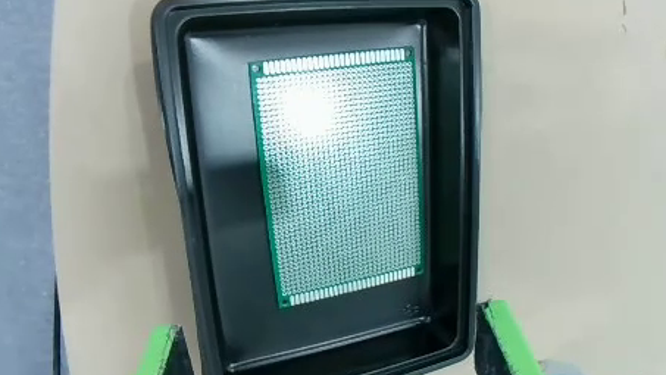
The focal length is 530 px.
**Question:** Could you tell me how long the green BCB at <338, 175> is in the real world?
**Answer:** 11.8 centimetres

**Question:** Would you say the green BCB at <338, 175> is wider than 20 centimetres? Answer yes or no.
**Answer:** no

